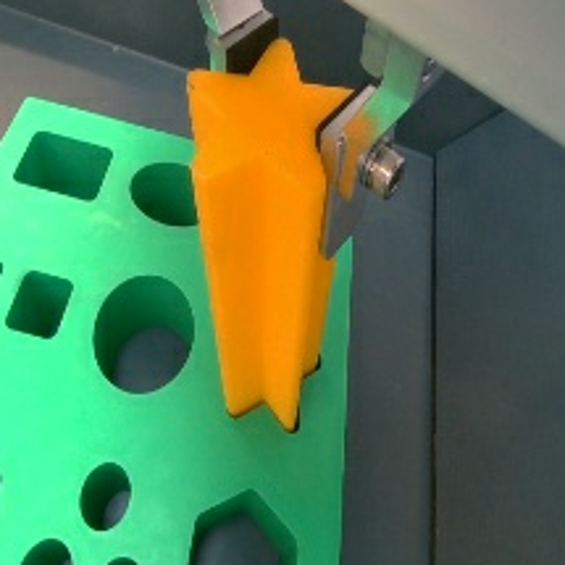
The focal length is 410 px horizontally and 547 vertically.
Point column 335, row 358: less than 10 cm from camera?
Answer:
Nope.
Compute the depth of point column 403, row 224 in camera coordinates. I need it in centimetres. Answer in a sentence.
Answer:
Along the camera's viewing axis, point column 403, row 224 is 34.3 cm out.
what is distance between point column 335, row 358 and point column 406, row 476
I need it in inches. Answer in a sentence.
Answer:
Point column 406, row 476 lies at a distance from point column 335, row 358 of about 3.3 in.
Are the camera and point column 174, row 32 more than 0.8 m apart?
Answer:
Nope.
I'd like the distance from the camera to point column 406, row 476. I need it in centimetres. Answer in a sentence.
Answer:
In camera coordinates, point column 406, row 476 has a depth of 26.2 cm.
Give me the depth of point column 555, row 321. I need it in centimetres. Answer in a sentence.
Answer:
In camera coordinates, point column 555, row 321 has a depth of 24.8 cm.
